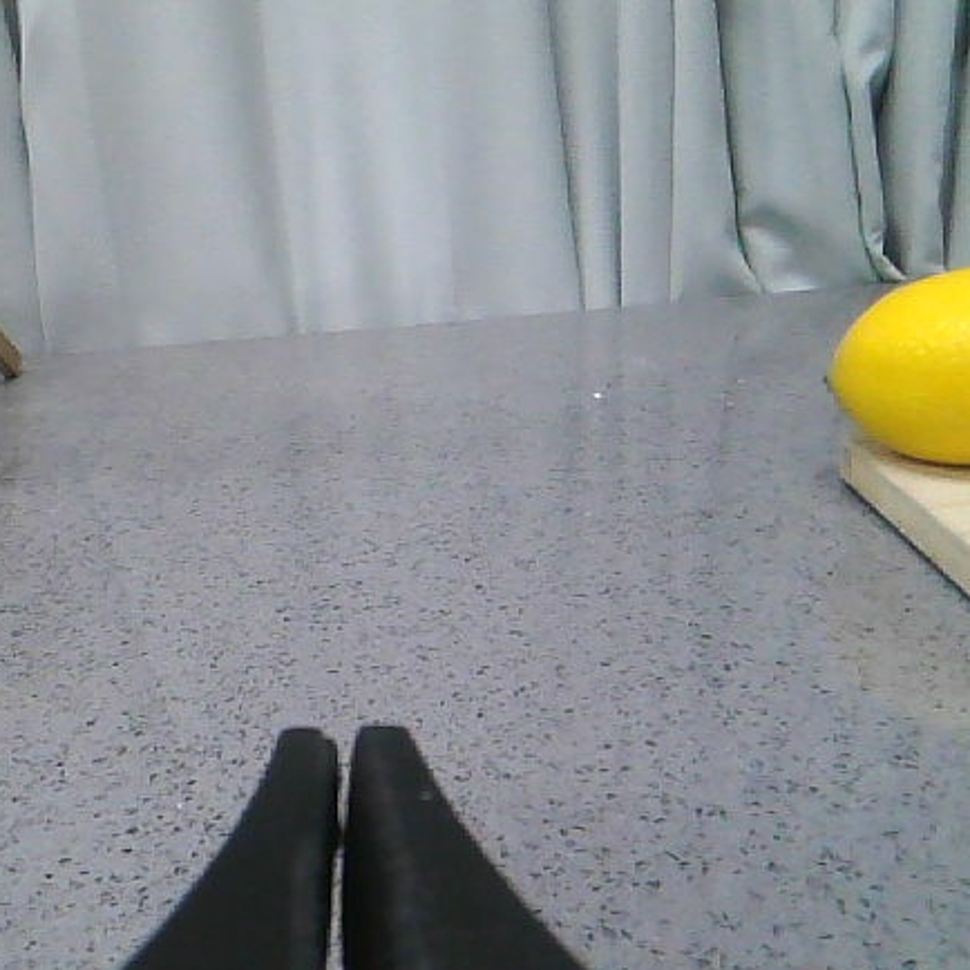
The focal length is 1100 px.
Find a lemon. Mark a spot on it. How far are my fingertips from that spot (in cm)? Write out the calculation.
Where the fingertips would meet: at (341, 804), depth ≈ 11.6 cm
Lemon: at (948, 369), depth ≈ 35.3 cm
Forward = object depth − fingertip depth = 35.3 − 11.6 = 23.7 cm
Right of the fingertips ≈ 19.2 cm
Down from the fingertips ≈ -7.2 cm
Distance = √(forward² + right² + down²) = √(23.7² + 19.2² + (-7.2)²) = 31.3 cm
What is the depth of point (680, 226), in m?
0.722
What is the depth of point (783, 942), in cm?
21.8
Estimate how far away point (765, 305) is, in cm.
70.8
